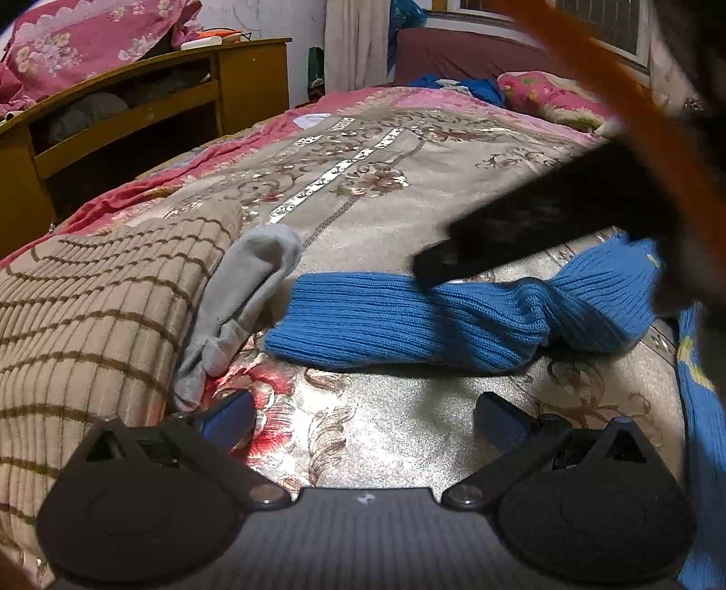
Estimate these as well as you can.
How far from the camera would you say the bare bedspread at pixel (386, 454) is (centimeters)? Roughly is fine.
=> 14
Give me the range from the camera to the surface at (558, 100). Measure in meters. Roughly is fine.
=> 1.13
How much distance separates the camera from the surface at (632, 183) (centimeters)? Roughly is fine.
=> 5
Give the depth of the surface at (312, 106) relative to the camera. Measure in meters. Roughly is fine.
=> 0.69
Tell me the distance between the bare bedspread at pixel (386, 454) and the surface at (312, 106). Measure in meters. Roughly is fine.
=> 0.79
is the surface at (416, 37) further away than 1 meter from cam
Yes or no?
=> yes
